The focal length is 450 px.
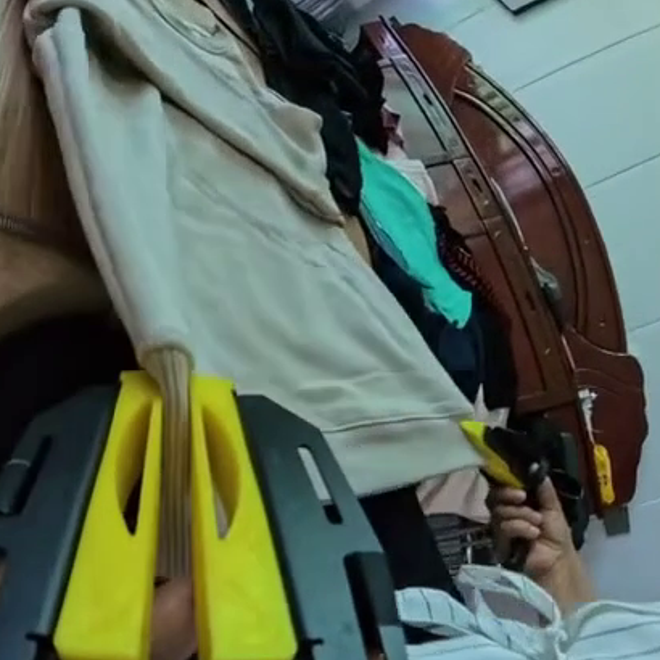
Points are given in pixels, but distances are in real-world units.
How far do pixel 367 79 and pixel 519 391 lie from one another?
96.63 inches

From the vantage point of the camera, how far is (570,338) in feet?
11.698

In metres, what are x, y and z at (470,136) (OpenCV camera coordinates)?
(1.481, -1.888, 4.381)

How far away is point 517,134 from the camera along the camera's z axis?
13.972ft

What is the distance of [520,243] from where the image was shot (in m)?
3.750

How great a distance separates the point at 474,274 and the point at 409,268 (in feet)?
2.629

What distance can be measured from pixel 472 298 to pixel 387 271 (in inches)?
39.11

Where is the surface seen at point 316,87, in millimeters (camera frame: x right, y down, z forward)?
(0, -1348, 2420)

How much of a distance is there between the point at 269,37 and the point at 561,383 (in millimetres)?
2966

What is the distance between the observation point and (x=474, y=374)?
2500mm

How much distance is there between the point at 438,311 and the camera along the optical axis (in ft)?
8.107

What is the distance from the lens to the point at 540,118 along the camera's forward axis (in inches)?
170.13

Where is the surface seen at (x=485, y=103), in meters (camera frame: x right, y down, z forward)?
(1.724, -2.290, 4.460)

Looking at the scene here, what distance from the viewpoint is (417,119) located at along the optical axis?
4.408m

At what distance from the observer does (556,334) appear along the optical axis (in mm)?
3458

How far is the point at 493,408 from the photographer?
283.4 centimetres
